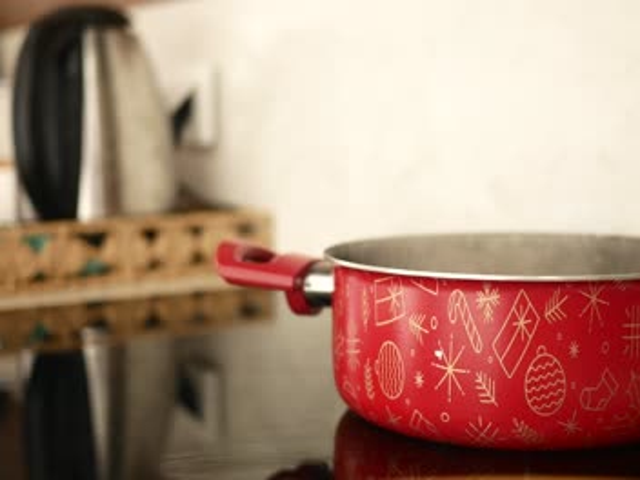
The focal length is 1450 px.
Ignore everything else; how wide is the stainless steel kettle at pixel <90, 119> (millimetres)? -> 194 millimetres
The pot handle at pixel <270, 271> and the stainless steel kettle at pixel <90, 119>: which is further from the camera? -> the stainless steel kettle
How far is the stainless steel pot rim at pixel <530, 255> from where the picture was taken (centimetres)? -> 98.7 centimetres
